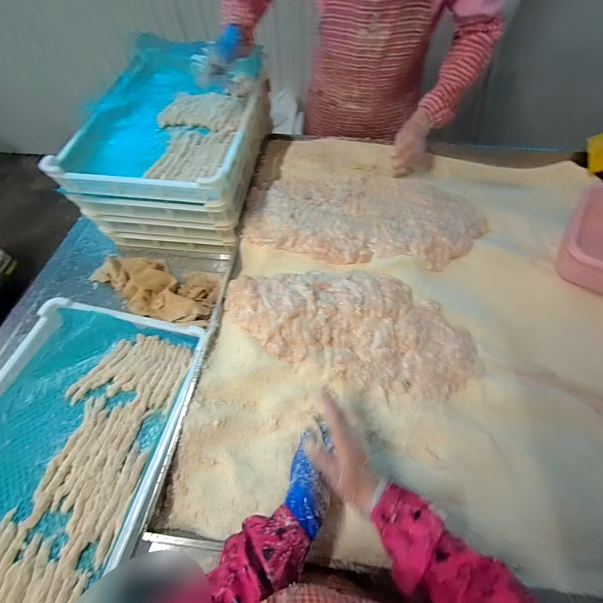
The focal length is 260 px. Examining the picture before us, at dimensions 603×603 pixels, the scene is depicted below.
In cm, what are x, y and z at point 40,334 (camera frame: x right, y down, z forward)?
(-59.3, 7.4, 59.9)

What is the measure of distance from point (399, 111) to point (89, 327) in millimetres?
1091

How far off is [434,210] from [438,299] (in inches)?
10.28

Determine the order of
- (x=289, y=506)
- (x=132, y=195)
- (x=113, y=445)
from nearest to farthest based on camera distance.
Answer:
(x=289, y=506) → (x=113, y=445) → (x=132, y=195)

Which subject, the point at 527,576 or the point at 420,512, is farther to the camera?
the point at 527,576

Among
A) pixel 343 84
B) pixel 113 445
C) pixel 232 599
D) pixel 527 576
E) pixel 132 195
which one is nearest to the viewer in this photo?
pixel 232 599

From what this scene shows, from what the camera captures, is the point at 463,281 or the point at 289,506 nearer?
the point at 289,506

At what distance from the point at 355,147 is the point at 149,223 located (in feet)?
2.198

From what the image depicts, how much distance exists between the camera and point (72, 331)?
600 millimetres

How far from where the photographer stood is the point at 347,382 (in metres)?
0.504

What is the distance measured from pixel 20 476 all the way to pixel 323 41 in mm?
1236

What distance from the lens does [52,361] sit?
58.0cm

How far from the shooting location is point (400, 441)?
46.7 cm

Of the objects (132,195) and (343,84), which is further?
(343,84)

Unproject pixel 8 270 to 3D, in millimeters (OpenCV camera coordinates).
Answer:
(-1737, -183, 1566)

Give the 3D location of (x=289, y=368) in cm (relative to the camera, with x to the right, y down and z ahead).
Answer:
(-2.4, 13.1, 51.9)

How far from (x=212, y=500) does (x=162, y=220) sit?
1.983 ft

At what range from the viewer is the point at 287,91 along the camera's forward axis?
5.549ft

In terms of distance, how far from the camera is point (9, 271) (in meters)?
1.567

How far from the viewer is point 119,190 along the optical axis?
0.589 meters

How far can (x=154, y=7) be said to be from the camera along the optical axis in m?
1.489

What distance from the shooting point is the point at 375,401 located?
489 millimetres

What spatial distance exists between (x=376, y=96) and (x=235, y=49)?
42.4 cm
